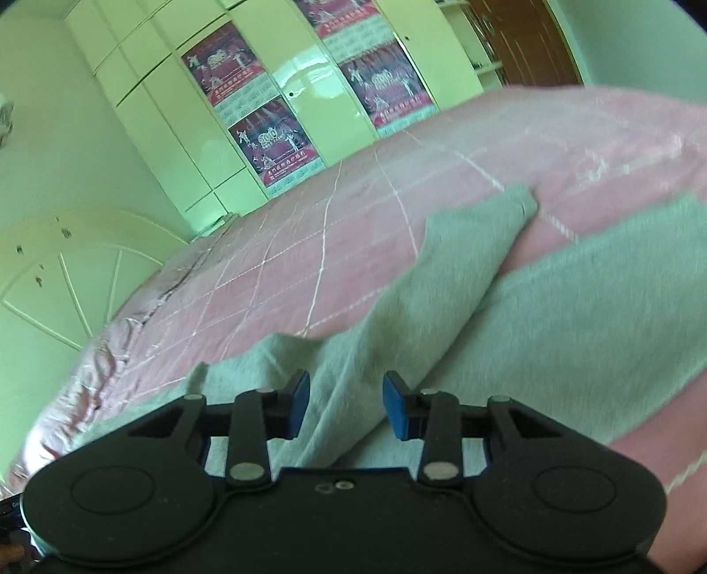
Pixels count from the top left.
How far away from the viewer does the spot at pixel [321, 155] sit?
=> Close to 1.84 m.
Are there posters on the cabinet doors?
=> Yes, there are posters on the cabinet doors.
Estimate the distance from the camera to the spot at pixel [227, 158].
=> That's 1.82 m.
Which of the spot at pixel [220, 364] or the spot at pixel [253, 450] is the shorter distance from the camera?
=> Going with the spot at pixel [253, 450].
In this picture, how far from the camera is the pale wardrobe at pixel [185, 146]?
=> 1.75 m or so.
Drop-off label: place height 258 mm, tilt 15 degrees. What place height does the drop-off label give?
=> The label gives a place height of 258 mm.
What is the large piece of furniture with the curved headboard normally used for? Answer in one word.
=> Sleeping
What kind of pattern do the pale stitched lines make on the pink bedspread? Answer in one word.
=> Grid
